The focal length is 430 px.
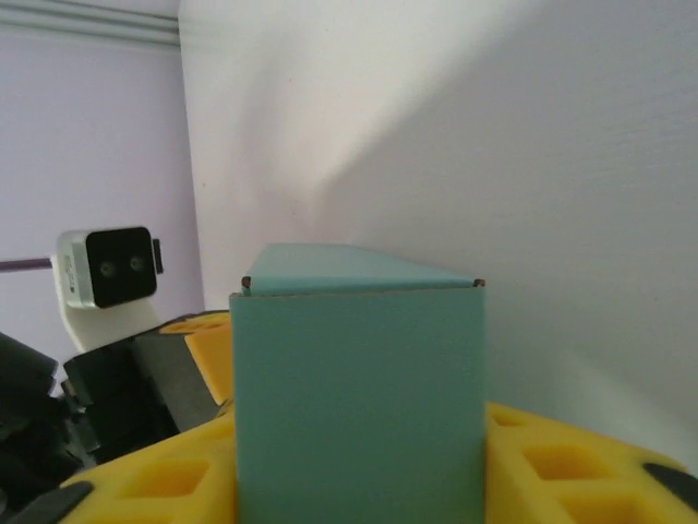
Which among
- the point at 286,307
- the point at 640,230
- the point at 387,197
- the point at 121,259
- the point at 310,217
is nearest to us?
the point at 286,307

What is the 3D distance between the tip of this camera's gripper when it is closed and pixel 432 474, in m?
0.026

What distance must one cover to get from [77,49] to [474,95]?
614 millimetres

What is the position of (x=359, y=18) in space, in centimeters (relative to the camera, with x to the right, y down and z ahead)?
(0.3, -10.3, 17.8)

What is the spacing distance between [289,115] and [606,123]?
0.653 feet

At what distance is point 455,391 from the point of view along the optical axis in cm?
7.0

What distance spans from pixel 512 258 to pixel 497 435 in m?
0.060

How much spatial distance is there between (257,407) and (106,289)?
0.171 meters

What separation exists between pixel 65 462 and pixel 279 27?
0.904ft

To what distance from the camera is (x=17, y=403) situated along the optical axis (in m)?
0.216

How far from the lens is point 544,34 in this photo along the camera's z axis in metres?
0.104

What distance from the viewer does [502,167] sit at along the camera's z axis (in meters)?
0.121

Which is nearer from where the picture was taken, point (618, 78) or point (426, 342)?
point (426, 342)

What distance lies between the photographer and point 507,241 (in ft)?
0.399

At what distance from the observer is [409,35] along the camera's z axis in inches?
5.92

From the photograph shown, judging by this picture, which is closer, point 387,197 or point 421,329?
point 421,329

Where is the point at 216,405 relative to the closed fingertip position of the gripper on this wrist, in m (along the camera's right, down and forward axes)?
(-0.054, 0.021, 0.073)

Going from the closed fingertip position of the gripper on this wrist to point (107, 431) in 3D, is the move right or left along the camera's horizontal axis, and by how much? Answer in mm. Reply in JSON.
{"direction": "left", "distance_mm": 105}

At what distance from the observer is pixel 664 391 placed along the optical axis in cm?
8.9

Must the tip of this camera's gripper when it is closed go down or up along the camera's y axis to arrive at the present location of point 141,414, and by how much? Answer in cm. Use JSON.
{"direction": "down", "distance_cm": 3.4}

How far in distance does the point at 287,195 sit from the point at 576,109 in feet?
0.660

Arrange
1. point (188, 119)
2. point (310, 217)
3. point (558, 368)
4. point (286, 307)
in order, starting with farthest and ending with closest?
point (188, 119) → point (310, 217) → point (558, 368) → point (286, 307)

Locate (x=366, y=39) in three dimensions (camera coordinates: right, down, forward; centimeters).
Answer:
(0.7, -9.2, 17.5)

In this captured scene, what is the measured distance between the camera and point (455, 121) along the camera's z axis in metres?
0.135

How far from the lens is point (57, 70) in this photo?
0.537 metres

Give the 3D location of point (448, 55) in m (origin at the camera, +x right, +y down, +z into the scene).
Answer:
(0.031, -0.065, 0.134)

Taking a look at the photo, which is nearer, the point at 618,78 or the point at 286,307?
the point at 286,307
